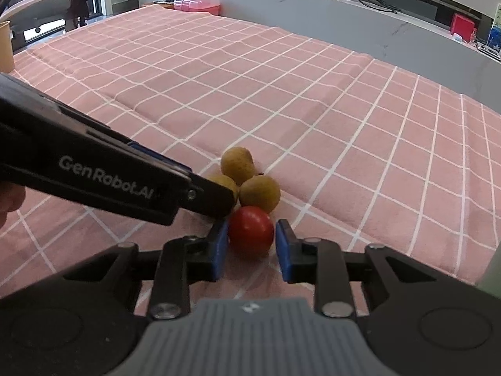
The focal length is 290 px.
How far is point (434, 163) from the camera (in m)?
0.240
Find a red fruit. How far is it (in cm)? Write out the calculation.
Pixel: (251, 228)
Edge pixels: (251, 206), (251, 258)
Size in the image = 258 - 206 = 52 px
True size ≈ 2.9 cm
Distance from the camera = focal length · true size / size in the image = 290 · 2.9 / 52 = 16.2 cm
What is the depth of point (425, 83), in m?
0.380
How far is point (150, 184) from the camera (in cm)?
9.9
